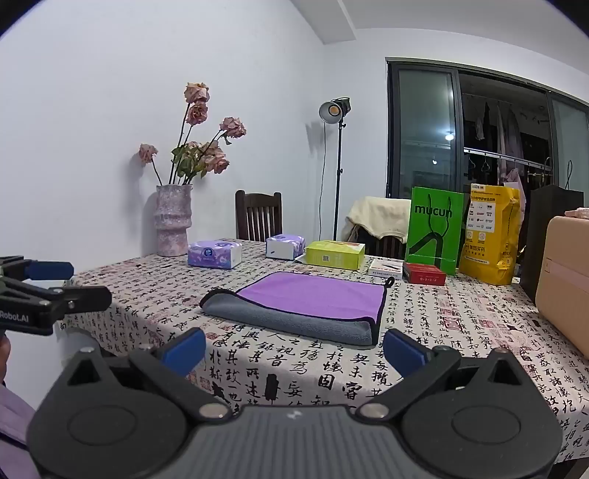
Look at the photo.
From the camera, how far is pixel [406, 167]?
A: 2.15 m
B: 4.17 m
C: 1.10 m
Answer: A
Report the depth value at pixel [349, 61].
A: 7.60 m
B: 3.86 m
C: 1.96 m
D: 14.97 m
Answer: C
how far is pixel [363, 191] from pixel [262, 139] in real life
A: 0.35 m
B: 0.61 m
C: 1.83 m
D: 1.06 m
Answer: D
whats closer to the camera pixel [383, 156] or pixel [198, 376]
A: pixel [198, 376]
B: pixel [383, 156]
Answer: A
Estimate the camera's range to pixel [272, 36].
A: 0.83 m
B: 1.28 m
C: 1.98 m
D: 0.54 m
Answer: B
